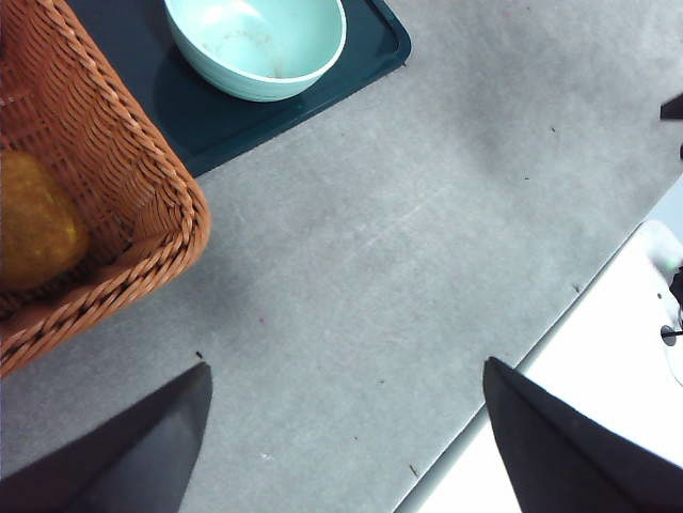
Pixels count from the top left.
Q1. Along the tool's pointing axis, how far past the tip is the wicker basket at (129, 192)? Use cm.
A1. 16.6 centimetres.

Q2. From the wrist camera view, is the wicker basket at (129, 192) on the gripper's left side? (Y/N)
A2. Y.

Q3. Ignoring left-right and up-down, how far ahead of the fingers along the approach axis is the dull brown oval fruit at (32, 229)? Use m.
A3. 0.116 metres.

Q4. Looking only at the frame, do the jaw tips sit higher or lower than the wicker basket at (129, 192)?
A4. Lower.

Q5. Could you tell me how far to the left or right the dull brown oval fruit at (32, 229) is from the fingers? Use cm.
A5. Left by 15.1 centimetres.

